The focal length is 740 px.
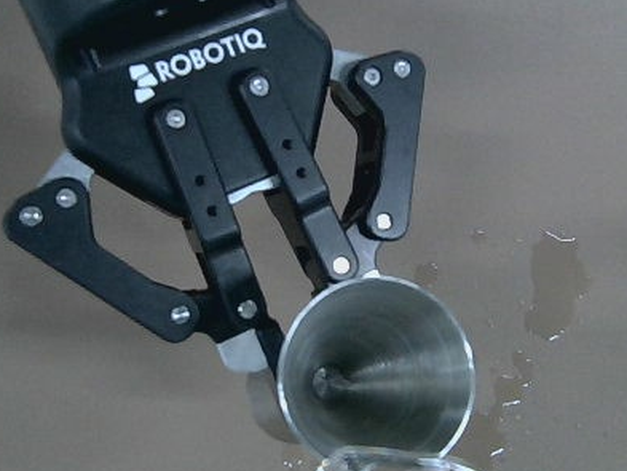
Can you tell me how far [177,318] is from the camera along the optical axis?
21.8cm

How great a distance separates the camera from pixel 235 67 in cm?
22.7

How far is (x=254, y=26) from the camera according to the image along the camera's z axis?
0.229 meters

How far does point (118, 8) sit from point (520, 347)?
10.74 inches

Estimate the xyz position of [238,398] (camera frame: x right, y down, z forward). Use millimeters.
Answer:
(-37, 81, 367)

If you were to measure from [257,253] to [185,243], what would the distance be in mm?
38

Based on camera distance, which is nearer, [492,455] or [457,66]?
[492,455]

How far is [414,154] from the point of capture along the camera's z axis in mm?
239

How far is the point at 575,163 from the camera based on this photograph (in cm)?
42.8

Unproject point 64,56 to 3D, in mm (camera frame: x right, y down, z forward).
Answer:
(-71, -51, 214)

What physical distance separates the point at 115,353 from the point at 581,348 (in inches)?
9.52

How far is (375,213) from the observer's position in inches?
9.25

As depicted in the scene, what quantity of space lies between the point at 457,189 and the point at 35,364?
0.241m

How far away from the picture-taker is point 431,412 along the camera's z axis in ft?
0.636

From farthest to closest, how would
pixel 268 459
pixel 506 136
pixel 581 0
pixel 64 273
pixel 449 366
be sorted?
pixel 581 0 → pixel 506 136 → pixel 268 459 → pixel 64 273 → pixel 449 366

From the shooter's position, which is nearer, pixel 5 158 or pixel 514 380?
pixel 514 380

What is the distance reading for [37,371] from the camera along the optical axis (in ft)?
1.198

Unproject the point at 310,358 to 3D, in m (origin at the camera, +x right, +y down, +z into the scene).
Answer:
(-0.001, 0.037, 0.219)

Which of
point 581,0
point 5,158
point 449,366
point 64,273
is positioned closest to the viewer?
point 449,366

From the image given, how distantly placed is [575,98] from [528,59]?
0.037 metres

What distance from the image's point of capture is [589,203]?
419mm

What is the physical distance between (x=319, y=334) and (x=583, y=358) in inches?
9.03

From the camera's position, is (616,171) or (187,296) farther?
(616,171)
